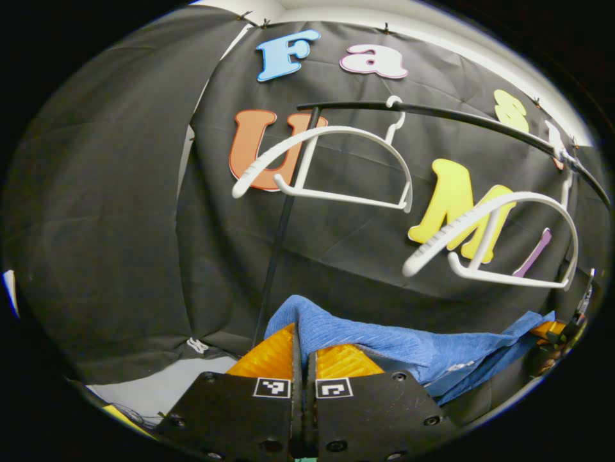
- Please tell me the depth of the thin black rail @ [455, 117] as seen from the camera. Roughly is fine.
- Somewhere near 16cm.
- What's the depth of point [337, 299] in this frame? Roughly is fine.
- 60cm or so.
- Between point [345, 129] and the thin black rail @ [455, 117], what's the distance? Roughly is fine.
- Roughly 15cm in a straight line.
